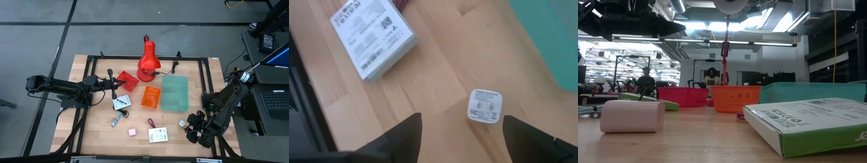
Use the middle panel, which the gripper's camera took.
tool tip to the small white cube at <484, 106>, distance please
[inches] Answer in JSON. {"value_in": 2.7}
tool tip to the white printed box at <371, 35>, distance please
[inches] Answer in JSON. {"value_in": 7.1}
